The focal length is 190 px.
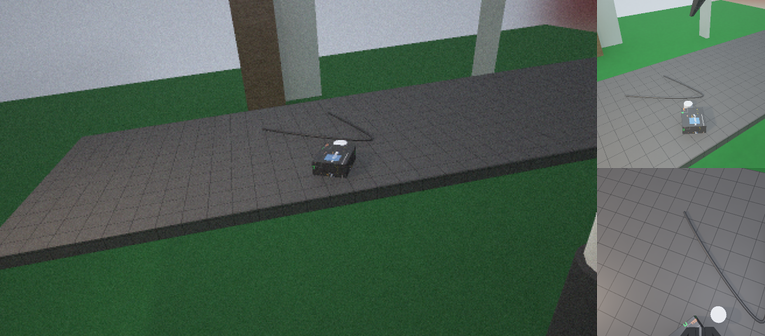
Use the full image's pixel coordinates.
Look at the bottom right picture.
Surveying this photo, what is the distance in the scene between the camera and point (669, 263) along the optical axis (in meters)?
0.44

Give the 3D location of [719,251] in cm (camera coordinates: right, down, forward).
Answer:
(8.5, -0.2, 42.1)

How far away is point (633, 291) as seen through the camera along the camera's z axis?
0.44 meters

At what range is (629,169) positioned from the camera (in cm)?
55.4

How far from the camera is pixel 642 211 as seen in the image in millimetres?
497

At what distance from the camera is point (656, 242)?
1.514 feet

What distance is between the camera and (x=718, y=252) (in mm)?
420

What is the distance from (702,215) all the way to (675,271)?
0.487 feet

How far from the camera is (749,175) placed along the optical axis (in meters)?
0.46

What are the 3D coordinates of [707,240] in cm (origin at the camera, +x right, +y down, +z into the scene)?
(6.1, -2.8, 43.5)

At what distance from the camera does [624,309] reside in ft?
1.40
